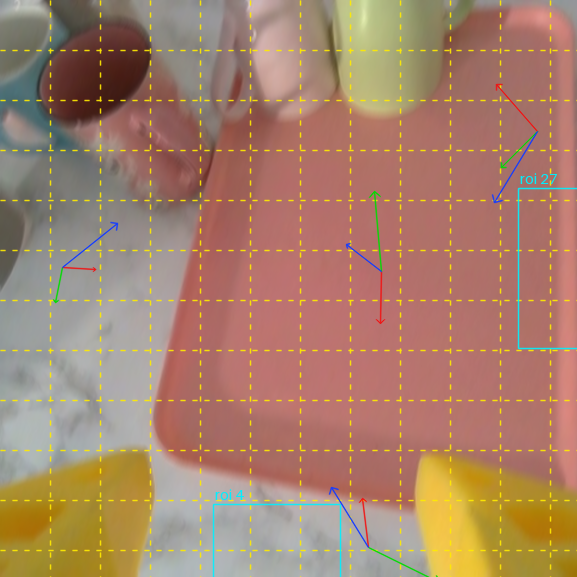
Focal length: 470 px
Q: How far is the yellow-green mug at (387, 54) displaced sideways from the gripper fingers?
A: right by 7.0 centimetres
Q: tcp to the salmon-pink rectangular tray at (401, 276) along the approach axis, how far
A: approximately 23.8 centimetres
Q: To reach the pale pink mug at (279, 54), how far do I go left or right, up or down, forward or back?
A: left by 0.5 centimetres, up by 8.6 centimetres, forward by 31.4 centimetres
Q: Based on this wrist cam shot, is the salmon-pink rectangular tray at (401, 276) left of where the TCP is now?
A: no
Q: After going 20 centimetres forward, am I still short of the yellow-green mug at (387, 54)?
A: yes
